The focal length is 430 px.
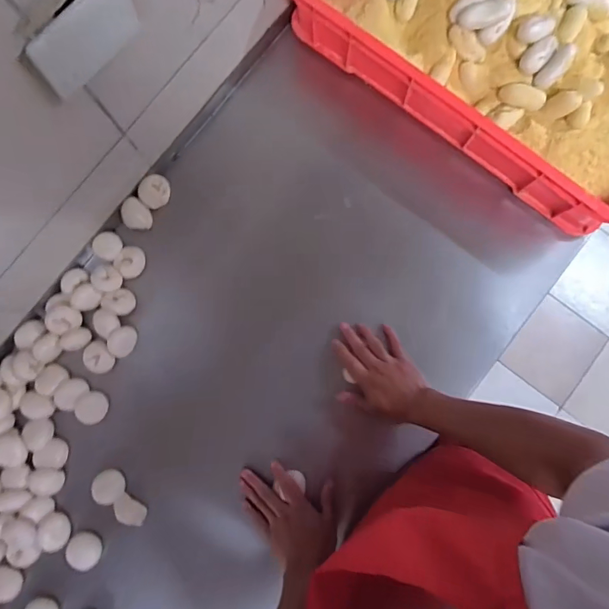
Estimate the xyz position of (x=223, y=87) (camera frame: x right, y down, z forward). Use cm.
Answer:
(-13.2, -35.1, 70.2)

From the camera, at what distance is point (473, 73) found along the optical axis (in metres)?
0.650

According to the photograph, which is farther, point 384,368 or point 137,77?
point 384,368

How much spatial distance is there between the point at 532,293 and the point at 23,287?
0.770 metres

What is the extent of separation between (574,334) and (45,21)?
5.350 ft

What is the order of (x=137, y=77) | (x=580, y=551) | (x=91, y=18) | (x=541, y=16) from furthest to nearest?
(x=541, y=16), (x=137, y=77), (x=91, y=18), (x=580, y=551)

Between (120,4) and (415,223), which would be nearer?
(120,4)

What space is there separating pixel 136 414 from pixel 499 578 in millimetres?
574

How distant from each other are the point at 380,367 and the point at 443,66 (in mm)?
461

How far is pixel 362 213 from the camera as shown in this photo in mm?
673

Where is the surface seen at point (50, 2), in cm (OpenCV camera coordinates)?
(-22.3, -26.6, 38.1)

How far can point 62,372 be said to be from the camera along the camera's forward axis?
27.04 inches

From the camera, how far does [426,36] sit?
65.0 cm

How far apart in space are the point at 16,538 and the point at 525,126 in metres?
0.978

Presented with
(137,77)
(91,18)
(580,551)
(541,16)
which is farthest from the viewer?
(541,16)

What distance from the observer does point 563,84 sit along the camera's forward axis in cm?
63.5

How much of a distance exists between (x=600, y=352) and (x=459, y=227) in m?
1.141

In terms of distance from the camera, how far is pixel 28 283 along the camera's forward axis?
0.623 m

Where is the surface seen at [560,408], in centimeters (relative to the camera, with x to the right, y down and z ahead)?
(86.9, 35.1, 146.8)

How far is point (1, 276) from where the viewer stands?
23.04 inches

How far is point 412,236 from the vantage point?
0.664 m

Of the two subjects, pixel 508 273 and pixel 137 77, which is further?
pixel 508 273

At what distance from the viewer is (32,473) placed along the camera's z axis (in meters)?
0.667
